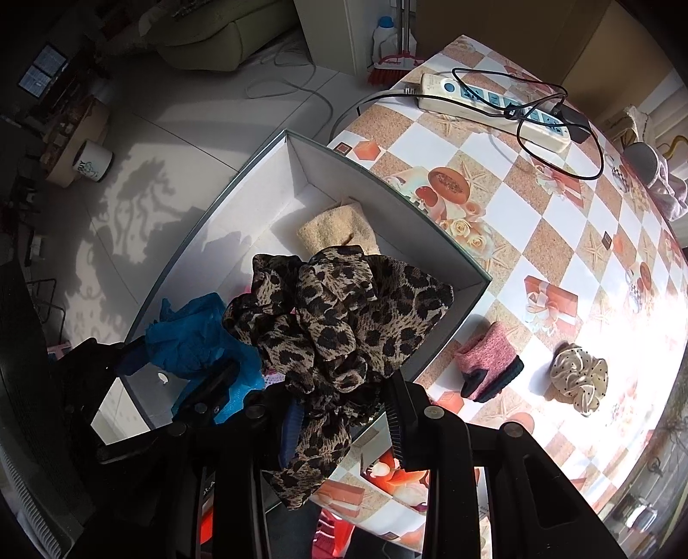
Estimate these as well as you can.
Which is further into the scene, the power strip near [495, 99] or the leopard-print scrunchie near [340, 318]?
The power strip, I'd say.
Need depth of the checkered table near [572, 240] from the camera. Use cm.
Approximately 24.3 centimetres.
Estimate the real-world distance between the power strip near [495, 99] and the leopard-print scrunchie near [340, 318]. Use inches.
It comes to 14.1 inches.
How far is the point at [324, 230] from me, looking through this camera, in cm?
Somewhere near 22.6 centimetres.
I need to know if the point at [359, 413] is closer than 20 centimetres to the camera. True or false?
true
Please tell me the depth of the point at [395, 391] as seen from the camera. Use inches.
Looks like 3.7 inches.
